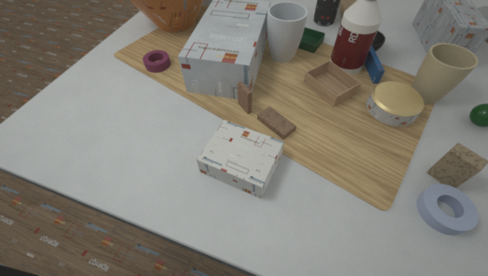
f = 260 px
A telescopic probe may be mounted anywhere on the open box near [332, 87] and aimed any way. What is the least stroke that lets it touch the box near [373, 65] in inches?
1.9 inches

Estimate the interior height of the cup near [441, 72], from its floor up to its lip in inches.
3.4 inches

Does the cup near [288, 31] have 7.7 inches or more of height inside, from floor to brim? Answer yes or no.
No

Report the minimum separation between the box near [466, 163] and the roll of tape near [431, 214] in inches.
0.3 inches

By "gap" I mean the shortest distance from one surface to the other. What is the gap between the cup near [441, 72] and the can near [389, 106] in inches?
0.5 inches

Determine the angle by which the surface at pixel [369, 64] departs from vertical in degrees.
0 degrees

